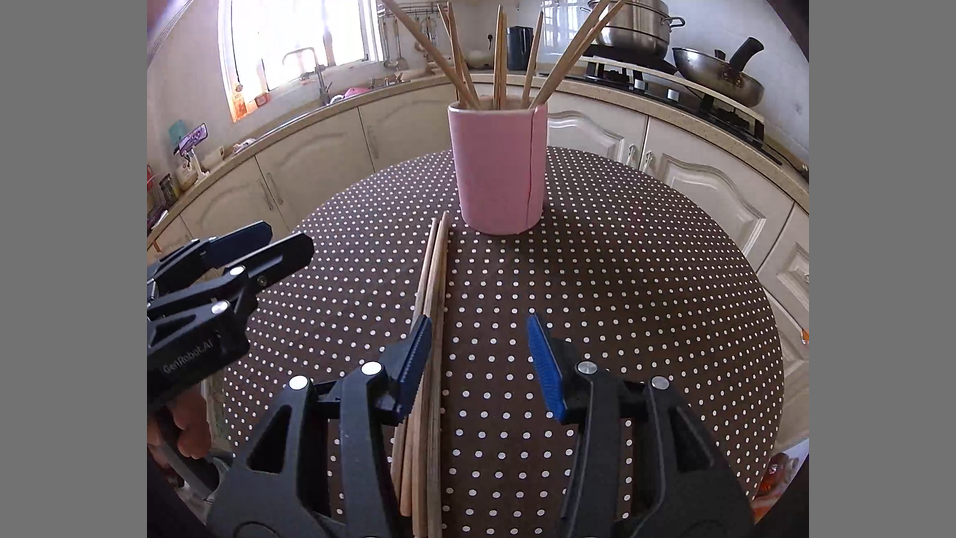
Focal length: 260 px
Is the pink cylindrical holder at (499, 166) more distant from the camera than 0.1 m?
Yes.
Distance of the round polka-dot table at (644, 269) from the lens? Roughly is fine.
Around 0.19 m.
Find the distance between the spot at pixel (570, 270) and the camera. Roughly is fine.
Around 0.19 m.
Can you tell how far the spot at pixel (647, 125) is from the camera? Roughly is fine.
Around 0.44 m.
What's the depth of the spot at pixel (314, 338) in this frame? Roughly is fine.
Around 0.16 m.
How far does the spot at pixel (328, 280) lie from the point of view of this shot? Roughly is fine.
Around 0.20 m.
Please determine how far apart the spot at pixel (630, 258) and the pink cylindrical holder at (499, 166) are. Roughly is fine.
Around 0.14 m.
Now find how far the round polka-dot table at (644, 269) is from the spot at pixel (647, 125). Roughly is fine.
Around 0.47 m.
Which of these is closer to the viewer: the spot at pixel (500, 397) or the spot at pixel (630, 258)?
The spot at pixel (500, 397).
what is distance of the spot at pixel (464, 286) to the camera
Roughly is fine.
Around 0.19 m.
